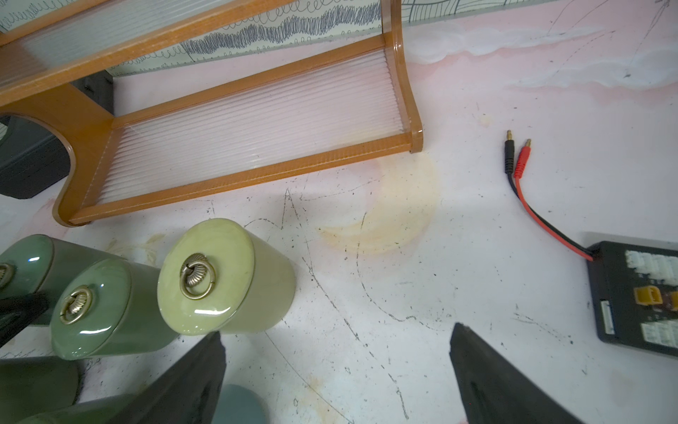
With respect to the fingers, the sage green canister located at column 107, row 320 is located on the left.
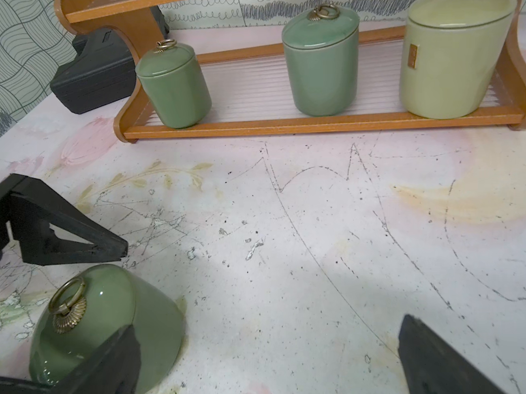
With respect to the fingers, the pale yellow canister located at column 458, row 22 is located on the right.
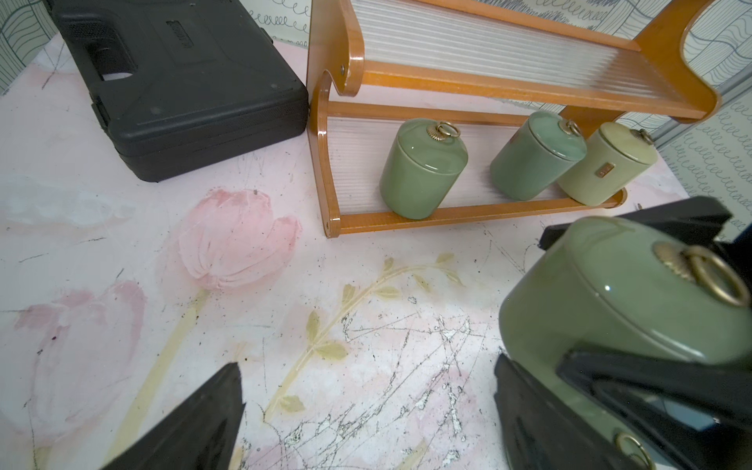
With respect to the fingers, the green jar located at column 615, row 289 is located on the right.
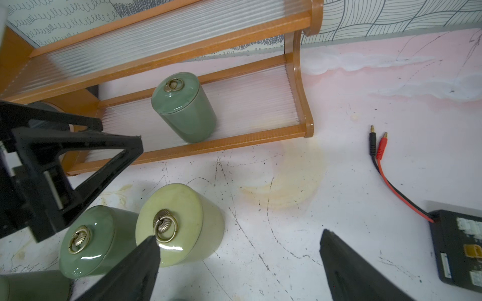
With respect to the fingers, the sage green canister located at column 179, row 100 is located on the left.
